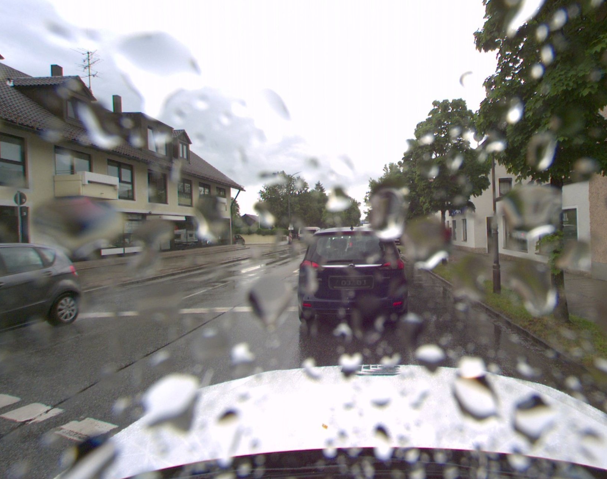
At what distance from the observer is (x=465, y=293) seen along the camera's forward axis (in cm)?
774

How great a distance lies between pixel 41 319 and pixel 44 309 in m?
0.17

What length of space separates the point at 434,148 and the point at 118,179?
16708mm

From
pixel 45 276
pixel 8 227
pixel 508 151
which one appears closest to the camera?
pixel 508 151

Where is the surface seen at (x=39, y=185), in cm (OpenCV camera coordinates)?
(-1145, -241, 1831)

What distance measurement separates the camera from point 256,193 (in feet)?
188

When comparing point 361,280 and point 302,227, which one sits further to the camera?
point 302,227

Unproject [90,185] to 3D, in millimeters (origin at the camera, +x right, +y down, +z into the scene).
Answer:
(-9943, -2584, 19277)

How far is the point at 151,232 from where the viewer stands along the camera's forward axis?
2594cm

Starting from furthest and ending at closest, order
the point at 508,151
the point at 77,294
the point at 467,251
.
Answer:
the point at 467,251 > the point at 77,294 > the point at 508,151

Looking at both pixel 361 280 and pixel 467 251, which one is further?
pixel 467 251

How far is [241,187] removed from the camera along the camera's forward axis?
39.1 metres

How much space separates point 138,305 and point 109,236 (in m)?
18.1

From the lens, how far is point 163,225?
2747 centimetres

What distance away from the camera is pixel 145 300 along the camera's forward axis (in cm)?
981

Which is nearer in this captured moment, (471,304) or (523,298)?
(523,298)

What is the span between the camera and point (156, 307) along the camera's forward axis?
28.4 ft

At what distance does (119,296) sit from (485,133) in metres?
8.47

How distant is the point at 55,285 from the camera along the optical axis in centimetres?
732

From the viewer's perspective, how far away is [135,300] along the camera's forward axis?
962 cm

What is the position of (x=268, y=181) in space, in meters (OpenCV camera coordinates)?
(-4.94, -8.76, 56.76)

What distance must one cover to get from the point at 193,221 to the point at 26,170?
1464cm

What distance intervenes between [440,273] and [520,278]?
2463mm
